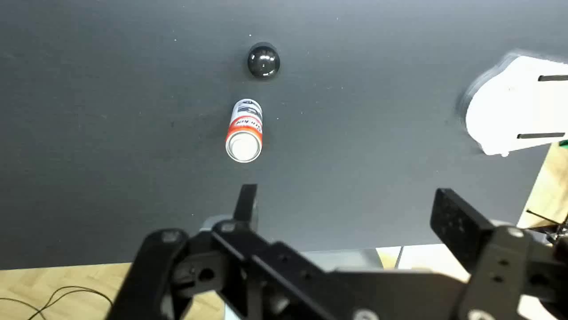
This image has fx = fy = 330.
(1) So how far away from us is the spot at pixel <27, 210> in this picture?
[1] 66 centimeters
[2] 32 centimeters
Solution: 1
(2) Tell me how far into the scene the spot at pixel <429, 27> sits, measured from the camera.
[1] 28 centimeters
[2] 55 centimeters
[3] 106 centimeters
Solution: 2
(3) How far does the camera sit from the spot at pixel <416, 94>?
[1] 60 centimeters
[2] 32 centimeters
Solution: 1
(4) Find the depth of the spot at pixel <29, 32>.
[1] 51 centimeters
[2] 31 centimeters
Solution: 1
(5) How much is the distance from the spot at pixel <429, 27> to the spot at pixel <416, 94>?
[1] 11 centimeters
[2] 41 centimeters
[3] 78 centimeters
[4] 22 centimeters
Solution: 1
